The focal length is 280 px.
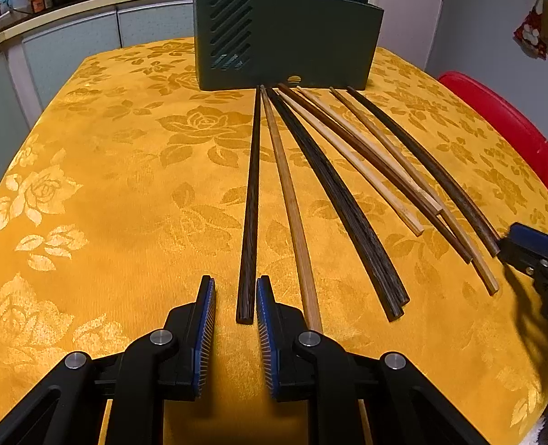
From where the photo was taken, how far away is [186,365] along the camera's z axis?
2.64 inches

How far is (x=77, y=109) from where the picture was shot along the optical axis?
0.231 meters

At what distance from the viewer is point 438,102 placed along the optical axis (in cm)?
35.6

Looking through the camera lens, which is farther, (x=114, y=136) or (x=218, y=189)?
(x=114, y=136)

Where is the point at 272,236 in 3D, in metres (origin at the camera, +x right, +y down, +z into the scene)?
(-0.001, 0.008, 0.154)

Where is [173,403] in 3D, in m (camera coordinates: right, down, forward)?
(-0.039, 0.075, 0.092)

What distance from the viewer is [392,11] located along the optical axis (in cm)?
64.0

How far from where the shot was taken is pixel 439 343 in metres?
0.122

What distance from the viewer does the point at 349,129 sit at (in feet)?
0.785

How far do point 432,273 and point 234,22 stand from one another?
0.266m

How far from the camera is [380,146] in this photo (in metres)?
0.234

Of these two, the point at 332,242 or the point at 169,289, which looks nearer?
the point at 169,289

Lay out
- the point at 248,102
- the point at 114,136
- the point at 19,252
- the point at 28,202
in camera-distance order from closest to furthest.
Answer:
1. the point at 19,252
2. the point at 28,202
3. the point at 114,136
4. the point at 248,102

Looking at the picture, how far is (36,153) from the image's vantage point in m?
0.179

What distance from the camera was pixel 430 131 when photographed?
27.6cm

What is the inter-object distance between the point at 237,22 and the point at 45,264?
259 mm

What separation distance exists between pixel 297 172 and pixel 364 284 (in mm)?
90

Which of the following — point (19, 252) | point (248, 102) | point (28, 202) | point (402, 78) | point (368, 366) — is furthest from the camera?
point (402, 78)

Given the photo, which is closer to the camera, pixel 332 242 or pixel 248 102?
pixel 332 242

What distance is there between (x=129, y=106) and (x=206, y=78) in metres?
0.086

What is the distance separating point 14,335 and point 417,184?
292mm

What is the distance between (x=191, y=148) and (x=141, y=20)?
0.834 metres

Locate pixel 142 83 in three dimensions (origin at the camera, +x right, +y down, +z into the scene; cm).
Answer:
(-15.0, -16.5, 27.5)
